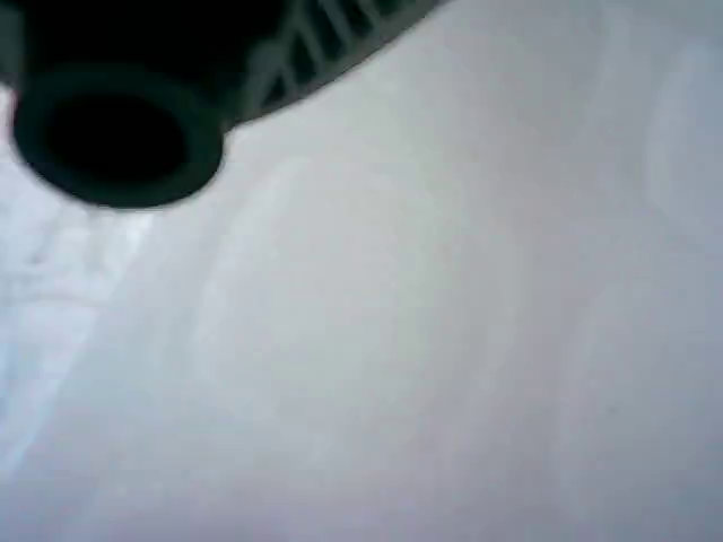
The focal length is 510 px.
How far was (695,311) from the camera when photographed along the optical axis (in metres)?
0.226

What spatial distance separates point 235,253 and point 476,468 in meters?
0.157

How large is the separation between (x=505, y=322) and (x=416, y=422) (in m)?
0.065

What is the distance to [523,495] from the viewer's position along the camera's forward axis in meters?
0.260

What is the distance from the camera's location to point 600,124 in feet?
0.657

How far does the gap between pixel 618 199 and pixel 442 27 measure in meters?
0.099

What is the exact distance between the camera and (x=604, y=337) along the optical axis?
23.2 cm

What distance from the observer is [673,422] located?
24.6 cm

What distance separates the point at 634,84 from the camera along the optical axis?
0.195 meters

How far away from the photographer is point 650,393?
240mm

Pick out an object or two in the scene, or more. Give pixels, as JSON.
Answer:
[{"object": "black sleeve", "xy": [114, 140]}]

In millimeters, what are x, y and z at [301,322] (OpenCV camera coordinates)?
(-32, 23, 227)

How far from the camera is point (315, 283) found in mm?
221

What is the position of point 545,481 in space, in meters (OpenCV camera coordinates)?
(0.086, 0.106, 0.257)

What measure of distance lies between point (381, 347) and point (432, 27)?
0.437 feet
